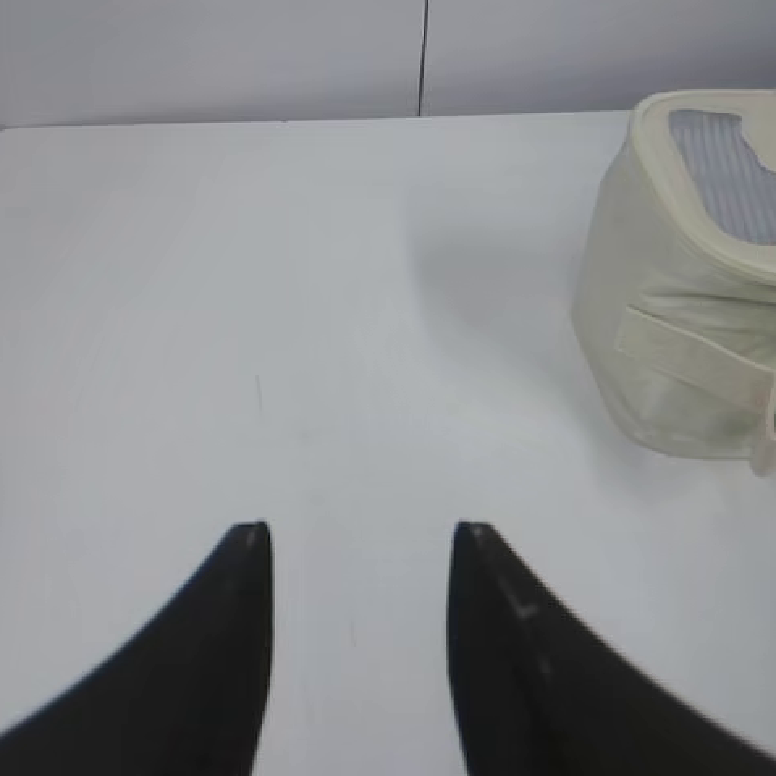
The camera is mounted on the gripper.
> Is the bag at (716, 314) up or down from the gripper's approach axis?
Down.
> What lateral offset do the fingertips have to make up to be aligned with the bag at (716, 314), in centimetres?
Right by 16.9 cm.
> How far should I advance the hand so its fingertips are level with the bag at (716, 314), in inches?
10.1 in.
